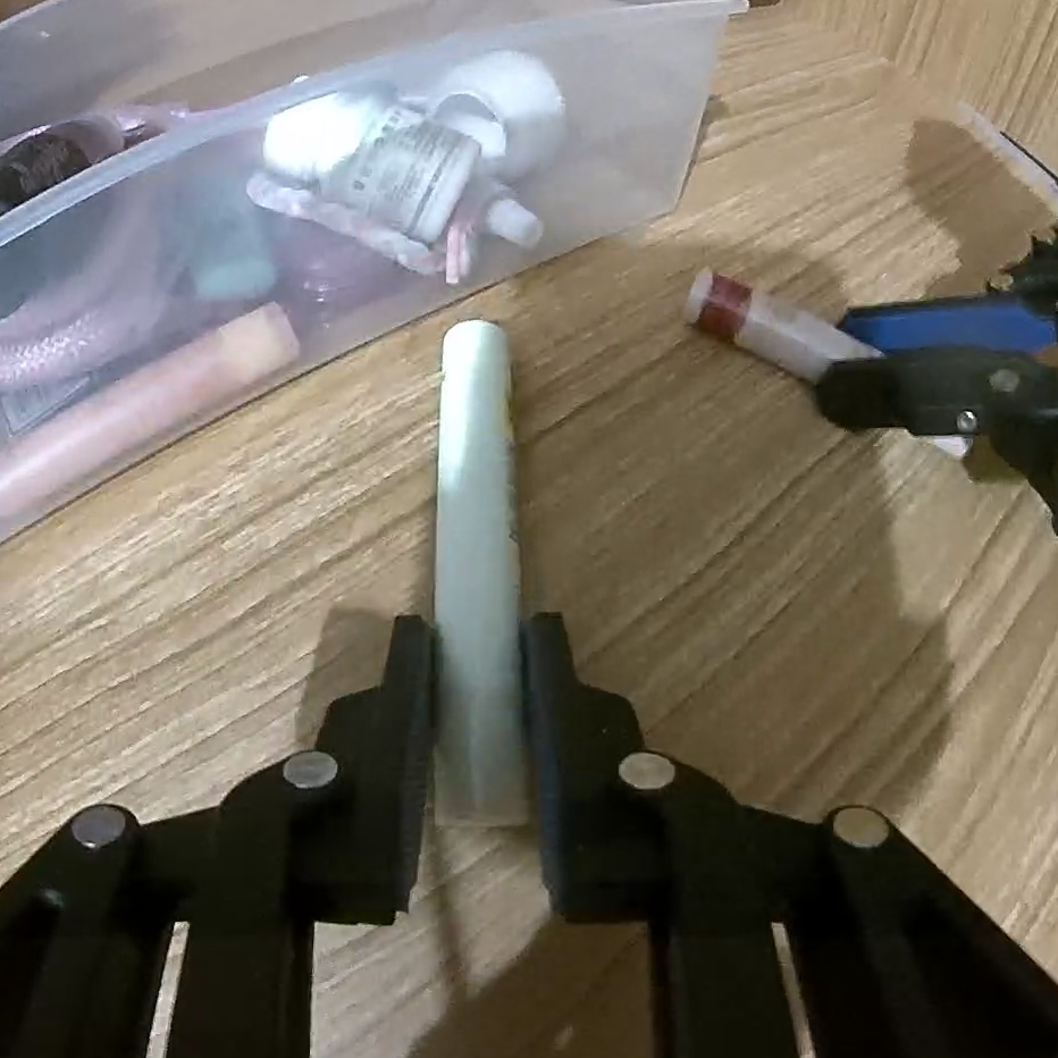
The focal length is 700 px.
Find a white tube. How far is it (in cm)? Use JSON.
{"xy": [479, 787], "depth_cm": 10.7}
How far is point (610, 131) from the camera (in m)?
0.161
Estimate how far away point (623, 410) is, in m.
0.162
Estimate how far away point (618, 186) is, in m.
0.180
